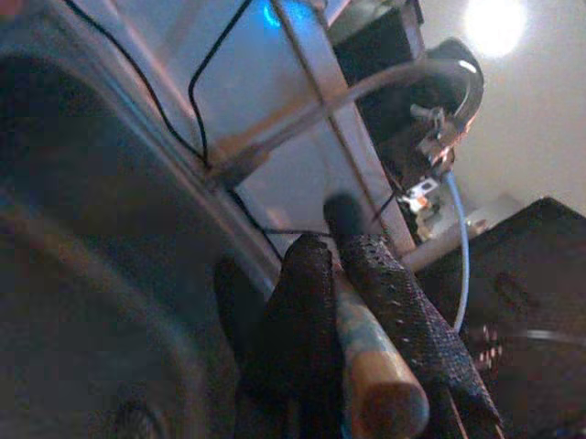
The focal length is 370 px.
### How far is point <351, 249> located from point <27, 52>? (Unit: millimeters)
308 millimeters

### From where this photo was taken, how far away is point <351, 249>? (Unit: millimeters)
89 millimeters

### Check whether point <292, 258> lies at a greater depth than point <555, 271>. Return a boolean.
false

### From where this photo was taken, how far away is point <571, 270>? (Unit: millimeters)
454 millimeters

